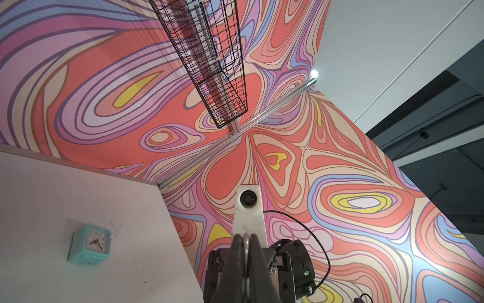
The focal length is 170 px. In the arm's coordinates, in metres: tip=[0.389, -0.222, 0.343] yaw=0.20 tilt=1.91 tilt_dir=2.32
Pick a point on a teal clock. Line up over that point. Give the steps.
Teal clock: at (90, 244)
Going straight down, the gripper lands: below the image
Gap right in the image ≈ -0.104 m
Gap up in the image ≈ 0.267 m
Image right, in the arm's axes = (cos(yaw), sin(yaw)) = (cos(0.20), sin(0.20)) = (0.980, 0.199)
Image up, in the arm's axes = (-sin(yaw), cos(yaw)) = (-0.199, 0.980)
Move = gap right × image right + gap up × image up = -0.104 × (0.980, 0.199) + 0.267 × (-0.199, 0.980) = (-0.155, 0.241) m
Goal = tip + move = (0.389, -0.222) + (-0.155, 0.241) = (0.234, 0.019) m
Distance to move = √((-0.155)² + 0.241²) = 0.287 m
Already lined up (within 0.02 m)? 0.287 ≥ 0.02, so no
